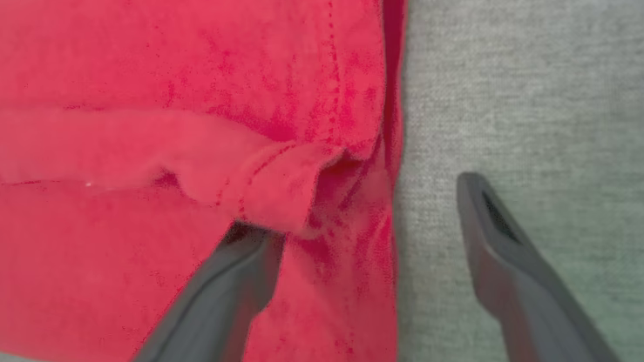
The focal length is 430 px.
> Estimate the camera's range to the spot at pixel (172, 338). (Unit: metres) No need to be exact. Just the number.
0.07
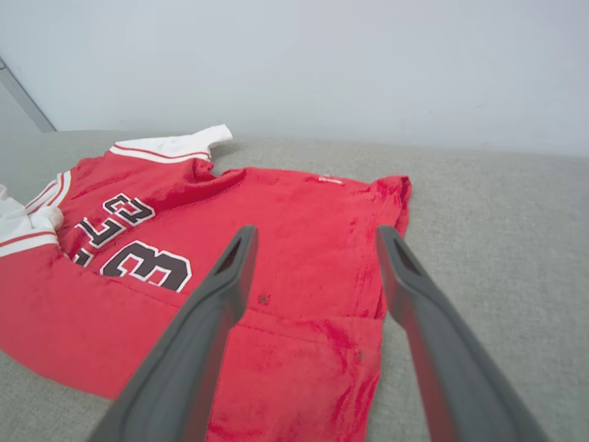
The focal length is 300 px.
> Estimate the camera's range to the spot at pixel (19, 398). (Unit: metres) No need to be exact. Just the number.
0.20
